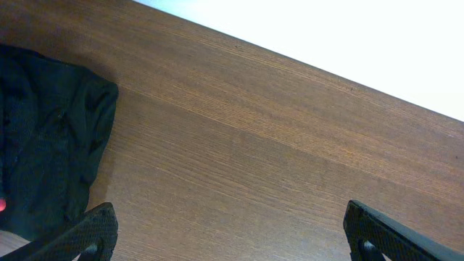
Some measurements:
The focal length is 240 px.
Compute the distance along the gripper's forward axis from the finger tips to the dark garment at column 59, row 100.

Roughly 0.207 meters.

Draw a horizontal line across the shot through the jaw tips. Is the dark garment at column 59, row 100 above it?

Yes.

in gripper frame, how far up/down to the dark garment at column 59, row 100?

Down 0.022 meters.

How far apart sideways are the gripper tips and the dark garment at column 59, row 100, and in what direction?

Left 0.217 meters.

